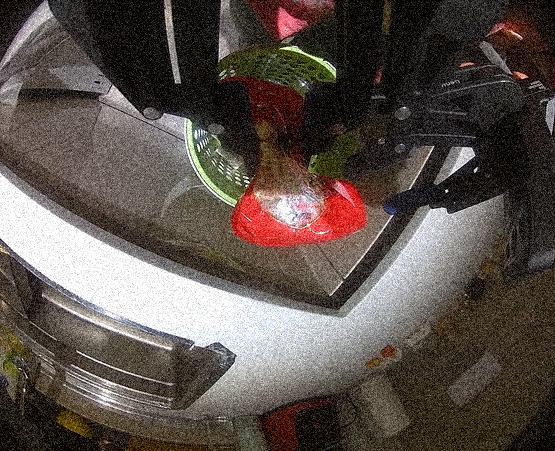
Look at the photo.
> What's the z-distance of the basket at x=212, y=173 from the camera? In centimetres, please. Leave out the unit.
30.4
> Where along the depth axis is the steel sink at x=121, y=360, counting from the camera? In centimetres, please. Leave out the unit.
35.5
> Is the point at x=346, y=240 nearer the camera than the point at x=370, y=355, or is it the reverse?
point at x=346, y=240
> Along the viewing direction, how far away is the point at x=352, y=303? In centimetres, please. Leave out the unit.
26.8
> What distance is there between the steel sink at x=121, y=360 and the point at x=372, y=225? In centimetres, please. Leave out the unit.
65.7
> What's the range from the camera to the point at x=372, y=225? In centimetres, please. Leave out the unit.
30.5
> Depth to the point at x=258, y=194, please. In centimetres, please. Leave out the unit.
11.8
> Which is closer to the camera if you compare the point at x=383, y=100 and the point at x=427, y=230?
point at x=383, y=100
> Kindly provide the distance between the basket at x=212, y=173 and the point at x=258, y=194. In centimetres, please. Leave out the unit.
21.3
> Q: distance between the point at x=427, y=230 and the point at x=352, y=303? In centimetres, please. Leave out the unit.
14.4
